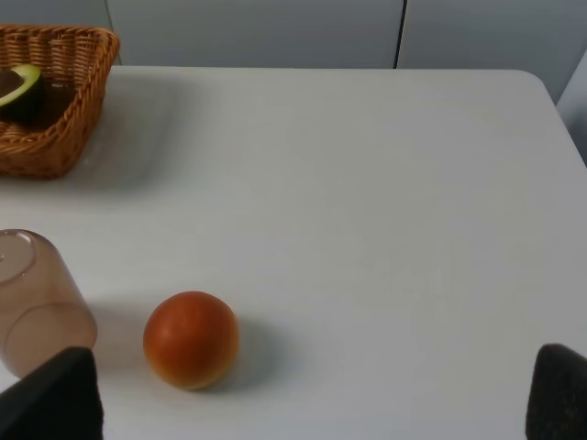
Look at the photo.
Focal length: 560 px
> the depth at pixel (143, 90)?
around 61.7cm
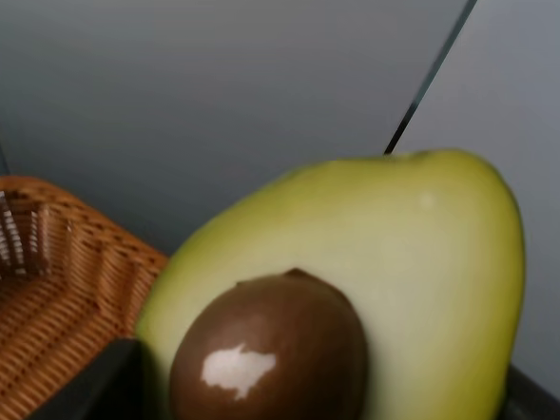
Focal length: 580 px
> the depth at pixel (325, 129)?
around 46.9cm
